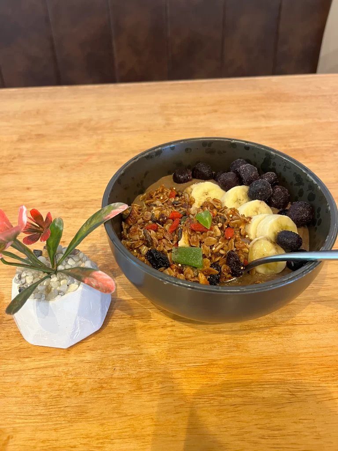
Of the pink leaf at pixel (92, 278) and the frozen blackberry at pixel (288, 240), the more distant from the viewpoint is the frozen blackberry.
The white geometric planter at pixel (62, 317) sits 34.4cm from the camera.
